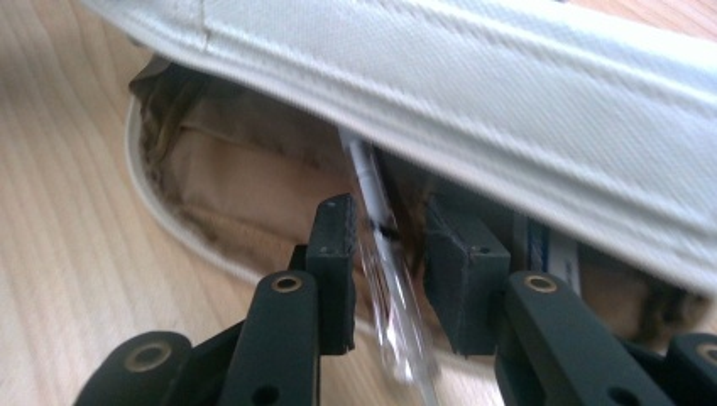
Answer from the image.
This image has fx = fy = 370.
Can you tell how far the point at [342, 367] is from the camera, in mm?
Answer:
129 millimeters
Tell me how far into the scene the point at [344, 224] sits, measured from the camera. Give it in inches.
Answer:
3.4 inches
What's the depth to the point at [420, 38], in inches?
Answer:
3.1 inches
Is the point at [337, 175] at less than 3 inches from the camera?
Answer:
no
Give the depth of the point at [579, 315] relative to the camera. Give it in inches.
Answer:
2.4 inches
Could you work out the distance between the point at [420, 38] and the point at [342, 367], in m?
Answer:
0.108 meters
